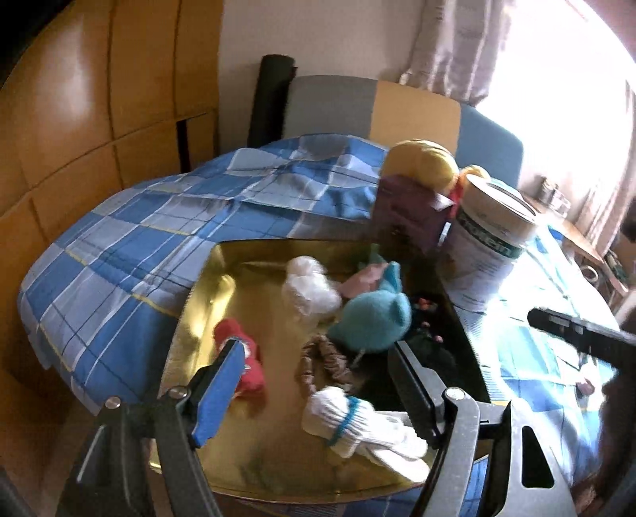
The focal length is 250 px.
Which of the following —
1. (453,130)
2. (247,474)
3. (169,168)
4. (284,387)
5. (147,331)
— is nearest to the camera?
(247,474)

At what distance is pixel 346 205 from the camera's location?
482 mm

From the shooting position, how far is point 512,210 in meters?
0.203

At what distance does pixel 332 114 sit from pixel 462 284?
2.915 ft

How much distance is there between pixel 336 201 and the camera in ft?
1.642

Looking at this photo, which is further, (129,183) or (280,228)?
(129,183)

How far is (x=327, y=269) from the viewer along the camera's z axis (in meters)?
0.330

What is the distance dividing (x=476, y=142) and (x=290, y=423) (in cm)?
114.1

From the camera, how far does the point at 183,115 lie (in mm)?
837

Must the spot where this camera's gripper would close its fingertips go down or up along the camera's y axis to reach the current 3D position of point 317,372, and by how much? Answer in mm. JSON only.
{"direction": "down", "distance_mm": 54}

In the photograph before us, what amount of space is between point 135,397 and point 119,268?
0.241m

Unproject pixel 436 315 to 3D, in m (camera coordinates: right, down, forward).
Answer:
(0.132, 0.041, 0.241)

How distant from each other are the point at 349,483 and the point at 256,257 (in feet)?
0.926

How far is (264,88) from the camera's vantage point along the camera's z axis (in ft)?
2.849

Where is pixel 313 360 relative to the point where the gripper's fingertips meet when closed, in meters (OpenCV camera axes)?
(-0.001, 0.043, 0.091)

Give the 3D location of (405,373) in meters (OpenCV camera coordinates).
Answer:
(0.036, 0.039, 0.089)

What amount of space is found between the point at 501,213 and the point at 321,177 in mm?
449

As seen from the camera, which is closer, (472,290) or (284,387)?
(284,387)

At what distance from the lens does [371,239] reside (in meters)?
0.374

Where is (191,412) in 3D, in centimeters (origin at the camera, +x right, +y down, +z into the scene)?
(-4.1, 4.5, 6.5)

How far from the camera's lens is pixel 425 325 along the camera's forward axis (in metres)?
0.226

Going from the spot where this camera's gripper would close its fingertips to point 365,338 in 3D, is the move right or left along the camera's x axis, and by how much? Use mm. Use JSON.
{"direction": "right", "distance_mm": 43}

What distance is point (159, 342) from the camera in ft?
0.762

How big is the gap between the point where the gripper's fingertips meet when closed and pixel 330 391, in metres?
0.058

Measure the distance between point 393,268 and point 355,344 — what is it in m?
0.088

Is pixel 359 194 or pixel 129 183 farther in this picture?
pixel 129 183

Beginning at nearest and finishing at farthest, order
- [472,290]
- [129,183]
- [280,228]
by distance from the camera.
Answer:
[472,290] < [280,228] < [129,183]
